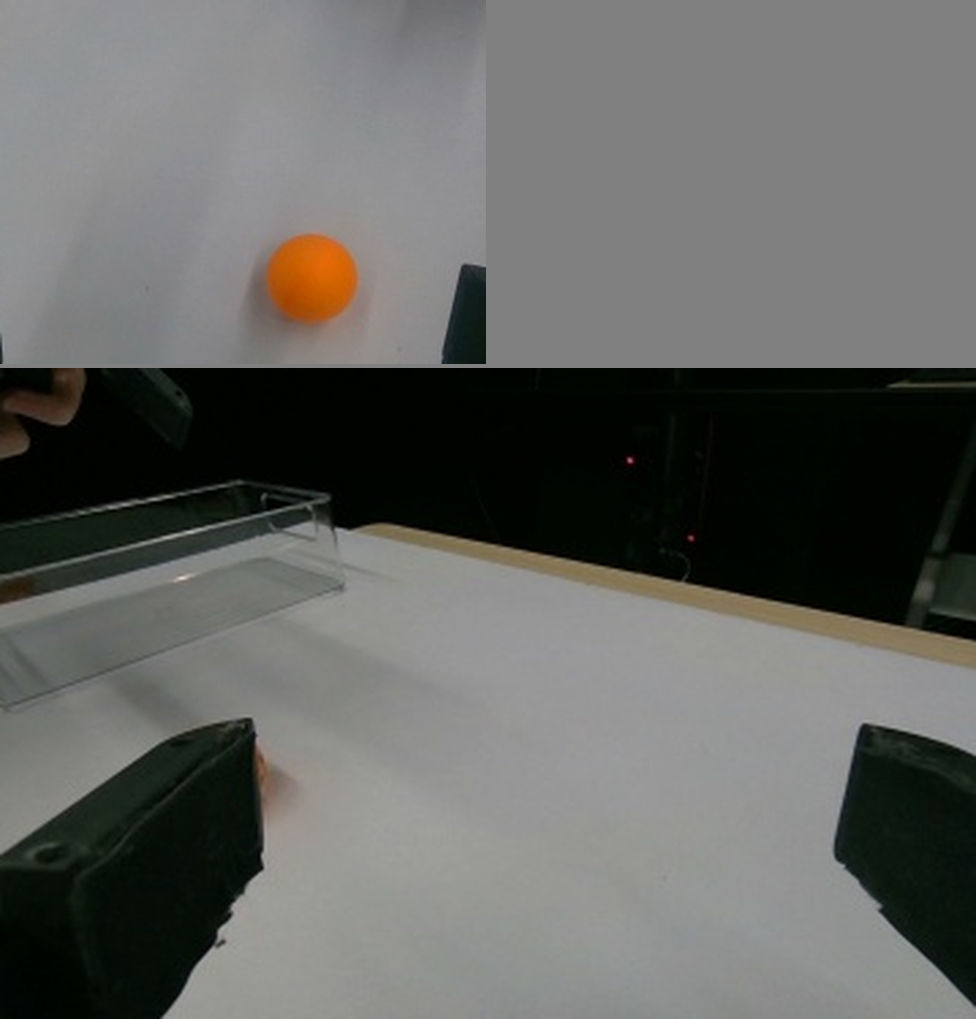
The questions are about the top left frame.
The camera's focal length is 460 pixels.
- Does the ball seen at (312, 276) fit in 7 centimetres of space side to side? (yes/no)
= yes
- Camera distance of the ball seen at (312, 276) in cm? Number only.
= 19.3
